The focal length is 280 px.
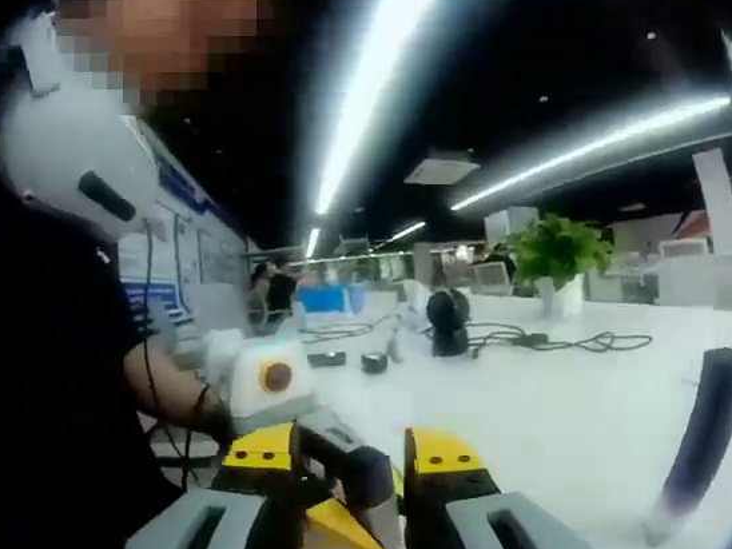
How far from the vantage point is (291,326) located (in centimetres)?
118.1

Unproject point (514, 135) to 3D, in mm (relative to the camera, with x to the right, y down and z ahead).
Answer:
(1862, -1784, 2902)

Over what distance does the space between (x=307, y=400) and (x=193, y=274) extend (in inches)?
123.35

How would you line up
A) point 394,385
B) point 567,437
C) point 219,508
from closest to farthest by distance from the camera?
point 219,508, point 567,437, point 394,385

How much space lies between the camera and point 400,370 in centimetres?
49.4

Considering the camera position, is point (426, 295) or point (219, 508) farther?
point (426, 295)

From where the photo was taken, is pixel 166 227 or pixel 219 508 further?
pixel 166 227

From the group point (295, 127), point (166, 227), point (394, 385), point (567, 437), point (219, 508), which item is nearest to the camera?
point (219, 508)

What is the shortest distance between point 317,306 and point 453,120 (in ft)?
8.57

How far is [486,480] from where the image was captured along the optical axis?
0.06 meters

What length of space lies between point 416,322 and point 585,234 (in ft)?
1.85

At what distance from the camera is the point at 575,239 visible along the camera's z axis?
1.984 feet

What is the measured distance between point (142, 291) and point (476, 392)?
7.222 feet

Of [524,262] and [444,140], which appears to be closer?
[524,262]

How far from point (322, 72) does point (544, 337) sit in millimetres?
2412

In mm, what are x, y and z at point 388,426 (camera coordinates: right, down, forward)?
(26, 174, 291)

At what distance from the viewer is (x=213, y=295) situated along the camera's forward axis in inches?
48.82

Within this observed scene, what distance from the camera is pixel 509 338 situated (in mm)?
568

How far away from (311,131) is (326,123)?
0.21m

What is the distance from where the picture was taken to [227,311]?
1341 millimetres

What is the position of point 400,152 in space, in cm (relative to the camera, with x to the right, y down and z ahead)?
(45.4, -163.5, 353.4)

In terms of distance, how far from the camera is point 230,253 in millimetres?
4303

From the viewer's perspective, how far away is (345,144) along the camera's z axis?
9.836 feet
